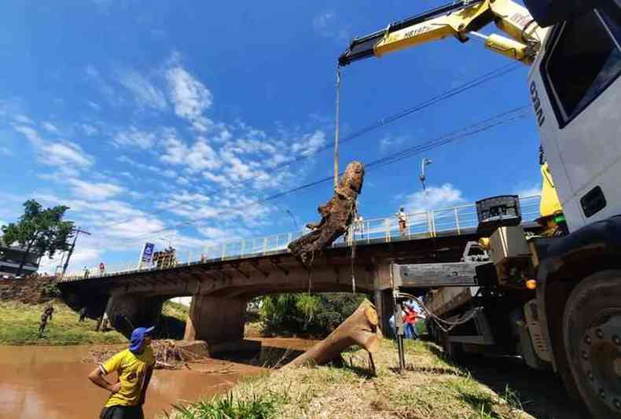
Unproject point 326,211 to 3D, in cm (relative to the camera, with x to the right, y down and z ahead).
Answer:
(49, 5, 991)

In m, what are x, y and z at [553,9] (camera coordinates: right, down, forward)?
(1.05, -0.86, 1.41)

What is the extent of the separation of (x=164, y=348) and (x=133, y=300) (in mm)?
19734

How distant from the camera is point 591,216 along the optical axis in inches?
84.7

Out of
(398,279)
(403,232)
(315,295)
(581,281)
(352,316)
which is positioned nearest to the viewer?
(581,281)

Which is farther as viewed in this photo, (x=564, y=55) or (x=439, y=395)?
(x=439, y=395)

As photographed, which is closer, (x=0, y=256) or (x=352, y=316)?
(x=352, y=316)

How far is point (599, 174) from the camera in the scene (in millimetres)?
2025

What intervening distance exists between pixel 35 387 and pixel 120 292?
988 inches

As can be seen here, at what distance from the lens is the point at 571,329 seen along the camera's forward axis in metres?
2.11

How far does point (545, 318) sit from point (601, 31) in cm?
196

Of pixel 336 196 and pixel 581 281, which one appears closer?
pixel 581 281

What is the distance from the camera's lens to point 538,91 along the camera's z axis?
9.20ft

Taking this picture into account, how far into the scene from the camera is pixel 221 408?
3.41 metres

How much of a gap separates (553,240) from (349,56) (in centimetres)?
925

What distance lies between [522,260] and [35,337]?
31.3 meters

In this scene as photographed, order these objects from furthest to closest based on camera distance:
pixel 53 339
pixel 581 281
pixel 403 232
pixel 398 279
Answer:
pixel 53 339 > pixel 403 232 > pixel 398 279 > pixel 581 281

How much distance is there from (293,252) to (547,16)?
1066 centimetres

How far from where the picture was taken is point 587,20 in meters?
2.17

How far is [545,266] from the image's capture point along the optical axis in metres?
2.32

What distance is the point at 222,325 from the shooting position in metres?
27.8

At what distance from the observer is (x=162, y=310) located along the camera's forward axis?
42188 mm

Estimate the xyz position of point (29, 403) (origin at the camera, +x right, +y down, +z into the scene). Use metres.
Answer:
(-8.37, 5.79, 9.71)
